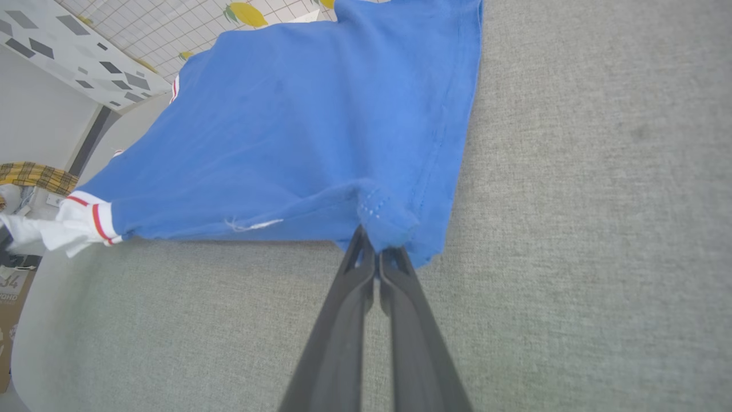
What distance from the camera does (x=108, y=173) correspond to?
0.330m

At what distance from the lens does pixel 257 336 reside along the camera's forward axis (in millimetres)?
189

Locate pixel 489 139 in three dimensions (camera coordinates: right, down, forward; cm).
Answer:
(7.4, -3.9, 17.2)

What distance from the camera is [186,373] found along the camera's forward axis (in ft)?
0.681

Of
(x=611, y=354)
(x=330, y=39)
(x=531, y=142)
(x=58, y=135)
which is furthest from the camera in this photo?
(x=58, y=135)

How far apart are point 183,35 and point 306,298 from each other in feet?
3.703

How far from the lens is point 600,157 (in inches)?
5.62

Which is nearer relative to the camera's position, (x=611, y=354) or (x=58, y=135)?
(x=611, y=354)

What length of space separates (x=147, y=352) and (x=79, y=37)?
4.456 feet

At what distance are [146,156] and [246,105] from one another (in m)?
0.150

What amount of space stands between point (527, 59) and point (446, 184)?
0.107 meters

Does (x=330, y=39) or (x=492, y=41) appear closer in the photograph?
(x=492, y=41)

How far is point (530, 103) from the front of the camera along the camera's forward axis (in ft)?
0.561

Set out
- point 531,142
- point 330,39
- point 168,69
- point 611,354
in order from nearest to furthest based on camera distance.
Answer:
point 611,354
point 531,142
point 330,39
point 168,69

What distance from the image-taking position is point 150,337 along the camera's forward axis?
0.777 feet

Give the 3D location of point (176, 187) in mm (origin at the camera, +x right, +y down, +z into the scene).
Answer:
(-184, -16, 270)

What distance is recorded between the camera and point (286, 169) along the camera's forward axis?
8.57 inches

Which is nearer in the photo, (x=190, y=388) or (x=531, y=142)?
(x=531, y=142)

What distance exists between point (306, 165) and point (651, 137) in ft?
0.650

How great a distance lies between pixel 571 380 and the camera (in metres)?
0.117

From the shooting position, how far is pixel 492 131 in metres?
0.173

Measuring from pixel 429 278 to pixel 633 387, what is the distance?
0.093 m

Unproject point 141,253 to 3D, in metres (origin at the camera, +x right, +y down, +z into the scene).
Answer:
(-0.232, 0.050, 0.284)
